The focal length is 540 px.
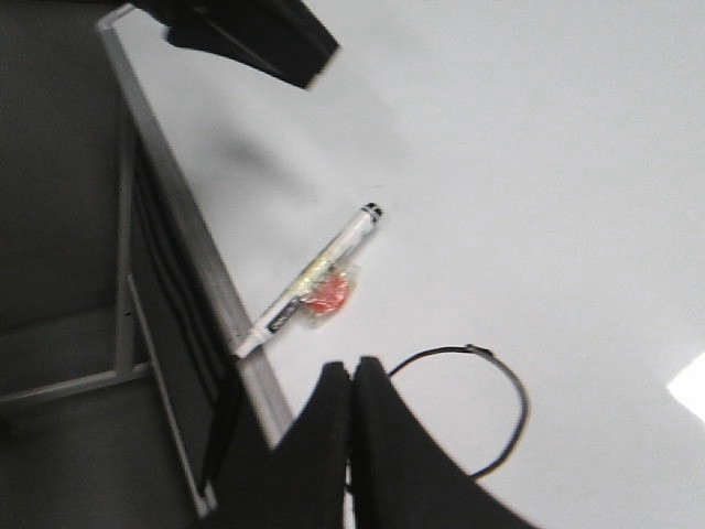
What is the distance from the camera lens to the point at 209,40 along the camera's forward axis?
0.258 meters

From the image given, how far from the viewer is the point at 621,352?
289 mm

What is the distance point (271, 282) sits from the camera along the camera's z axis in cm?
38.3

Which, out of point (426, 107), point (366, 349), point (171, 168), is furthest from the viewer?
point (171, 168)

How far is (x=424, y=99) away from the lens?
419 millimetres

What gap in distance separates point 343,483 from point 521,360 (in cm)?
25.4

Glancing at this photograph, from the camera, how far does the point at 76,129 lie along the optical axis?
2.841 ft

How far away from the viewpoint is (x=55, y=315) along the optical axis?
1.183m

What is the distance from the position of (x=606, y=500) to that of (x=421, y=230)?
0.186 meters

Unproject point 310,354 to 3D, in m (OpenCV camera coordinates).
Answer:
(-0.030, 0.066, 0.348)

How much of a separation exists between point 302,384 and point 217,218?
6.29 inches

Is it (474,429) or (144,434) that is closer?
(474,429)

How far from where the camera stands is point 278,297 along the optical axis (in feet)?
1.165

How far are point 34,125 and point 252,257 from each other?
0.643 metres

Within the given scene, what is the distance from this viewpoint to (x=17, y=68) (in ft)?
2.537

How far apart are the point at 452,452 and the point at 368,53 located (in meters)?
0.329

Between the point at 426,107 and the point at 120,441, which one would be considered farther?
the point at 120,441

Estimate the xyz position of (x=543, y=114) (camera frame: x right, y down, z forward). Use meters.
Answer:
(0.129, -0.096, 0.376)

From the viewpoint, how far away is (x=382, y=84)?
0.441m

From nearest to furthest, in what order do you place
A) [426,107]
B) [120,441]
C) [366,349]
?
[366,349] → [426,107] → [120,441]

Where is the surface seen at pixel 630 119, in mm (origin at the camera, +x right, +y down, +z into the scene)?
(177, -86, 352)

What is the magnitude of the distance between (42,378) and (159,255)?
2.730ft

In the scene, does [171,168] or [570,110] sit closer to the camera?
[570,110]
